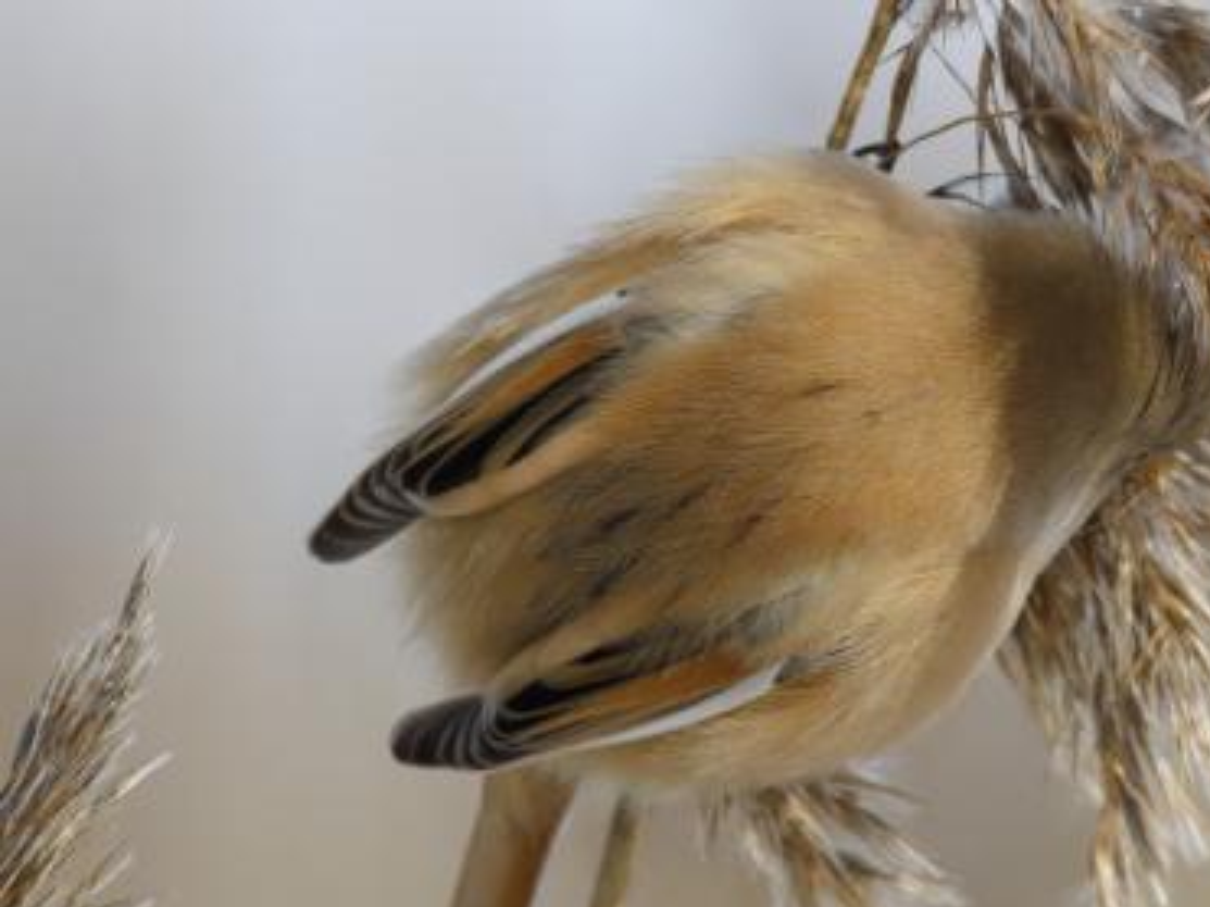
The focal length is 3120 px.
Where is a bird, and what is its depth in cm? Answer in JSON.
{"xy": [741, 504], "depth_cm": 28.0}
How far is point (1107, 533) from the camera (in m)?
0.317
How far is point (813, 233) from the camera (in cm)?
28.5
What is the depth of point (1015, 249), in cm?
28.8
